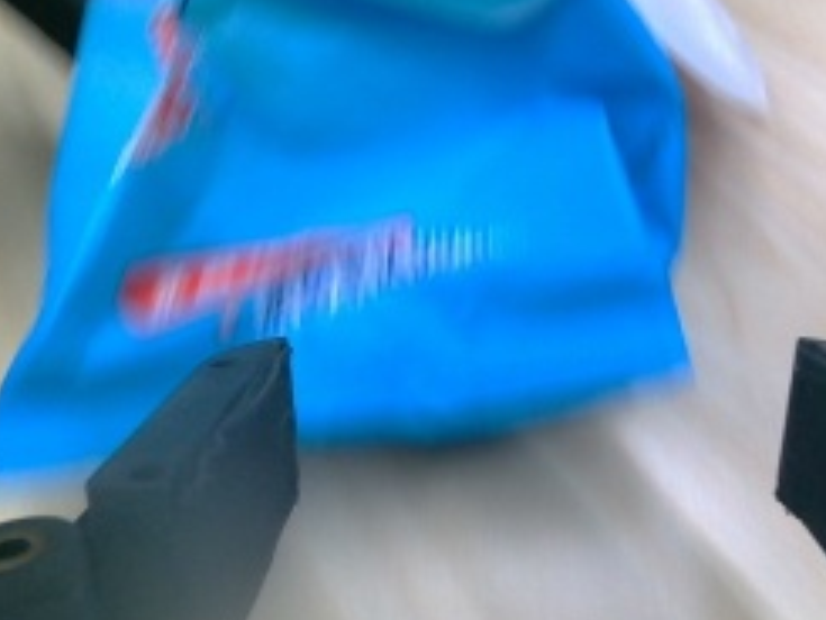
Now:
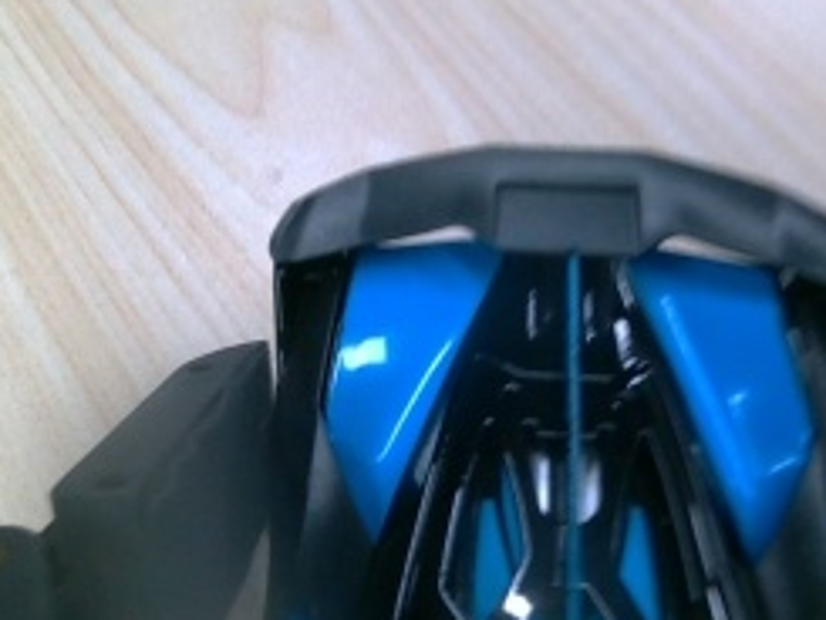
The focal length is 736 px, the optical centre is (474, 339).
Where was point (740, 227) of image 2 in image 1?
out of view
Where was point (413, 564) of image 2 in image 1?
out of view
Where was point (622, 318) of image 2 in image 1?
out of view
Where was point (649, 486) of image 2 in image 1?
out of view
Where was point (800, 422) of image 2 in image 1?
out of view
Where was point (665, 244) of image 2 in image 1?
out of view
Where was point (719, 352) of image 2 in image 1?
out of view
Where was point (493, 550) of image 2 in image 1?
out of view
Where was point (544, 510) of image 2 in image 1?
out of view
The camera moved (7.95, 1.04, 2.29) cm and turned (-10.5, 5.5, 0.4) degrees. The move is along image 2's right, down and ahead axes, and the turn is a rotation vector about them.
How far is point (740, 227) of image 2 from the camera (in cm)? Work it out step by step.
In image 1: out of view, so can't triangulate
Depth by eye ~ 7.9 cm
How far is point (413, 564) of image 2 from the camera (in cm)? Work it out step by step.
In image 1: out of view, so can't triangulate
Depth by eye ~ 7.0 cm
